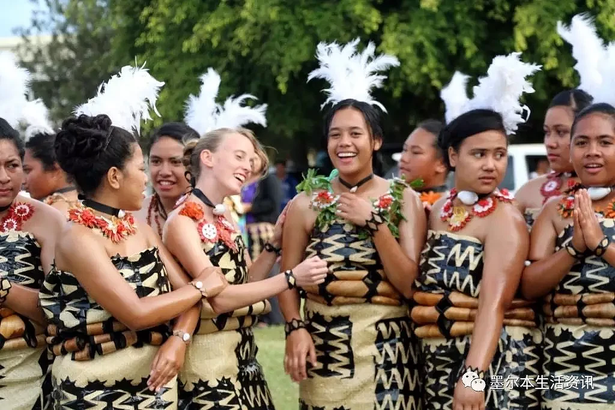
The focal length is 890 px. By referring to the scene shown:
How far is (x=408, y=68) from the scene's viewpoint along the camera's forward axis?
13.3m

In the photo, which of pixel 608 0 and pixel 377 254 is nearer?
pixel 377 254

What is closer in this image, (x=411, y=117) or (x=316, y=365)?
(x=316, y=365)

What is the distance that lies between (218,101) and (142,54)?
258cm

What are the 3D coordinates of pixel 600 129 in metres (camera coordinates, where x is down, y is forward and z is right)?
(-0.35, 4.14, 1.37)

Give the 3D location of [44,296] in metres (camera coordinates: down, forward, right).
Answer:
(0.41, 3.97, -1.17)

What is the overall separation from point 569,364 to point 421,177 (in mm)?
2227

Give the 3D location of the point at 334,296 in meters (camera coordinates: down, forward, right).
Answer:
(0.45, 4.41, 0.14)

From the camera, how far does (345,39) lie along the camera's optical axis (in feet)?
43.8

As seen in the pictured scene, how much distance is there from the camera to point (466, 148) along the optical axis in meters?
4.32

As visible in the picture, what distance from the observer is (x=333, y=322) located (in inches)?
175

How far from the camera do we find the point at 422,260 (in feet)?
14.3

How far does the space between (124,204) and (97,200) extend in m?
0.12

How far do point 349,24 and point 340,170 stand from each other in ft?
31.3

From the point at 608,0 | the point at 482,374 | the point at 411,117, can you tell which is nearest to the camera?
the point at 482,374

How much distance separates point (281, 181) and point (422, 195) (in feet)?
30.5

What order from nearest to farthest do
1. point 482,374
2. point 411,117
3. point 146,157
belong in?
point 482,374, point 146,157, point 411,117

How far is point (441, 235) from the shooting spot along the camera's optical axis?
14.1 ft

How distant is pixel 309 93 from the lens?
15.5 meters

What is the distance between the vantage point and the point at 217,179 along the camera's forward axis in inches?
175

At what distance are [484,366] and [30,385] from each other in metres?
2.19

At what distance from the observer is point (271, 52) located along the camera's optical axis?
1367 centimetres

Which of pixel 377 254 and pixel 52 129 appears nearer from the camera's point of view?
pixel 377 254
